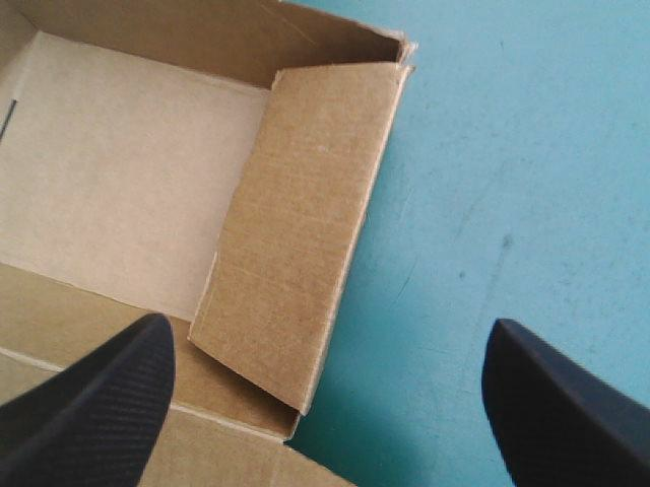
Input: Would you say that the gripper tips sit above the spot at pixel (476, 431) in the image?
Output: Yes.
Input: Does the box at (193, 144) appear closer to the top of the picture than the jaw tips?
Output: Yes.
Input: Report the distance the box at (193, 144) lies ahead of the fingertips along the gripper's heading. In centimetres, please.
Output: Roughly 26.0 centimeters.
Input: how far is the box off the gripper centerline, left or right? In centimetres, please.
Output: 9.7 centimeters left.
